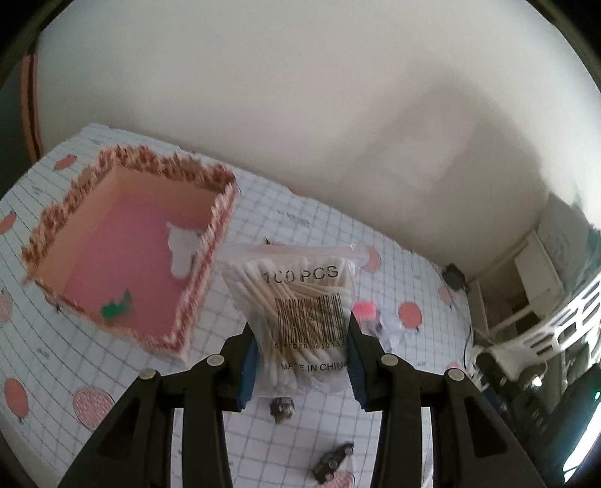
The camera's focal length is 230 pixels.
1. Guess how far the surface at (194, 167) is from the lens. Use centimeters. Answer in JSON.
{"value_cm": 27.9}
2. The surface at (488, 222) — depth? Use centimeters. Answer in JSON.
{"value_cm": 47.6}
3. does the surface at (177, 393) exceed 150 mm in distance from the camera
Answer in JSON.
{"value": false}
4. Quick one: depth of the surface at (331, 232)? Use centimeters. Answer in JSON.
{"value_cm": 46.5}
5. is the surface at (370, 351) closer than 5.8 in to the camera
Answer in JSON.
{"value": true}
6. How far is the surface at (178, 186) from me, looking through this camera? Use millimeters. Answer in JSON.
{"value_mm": 302}
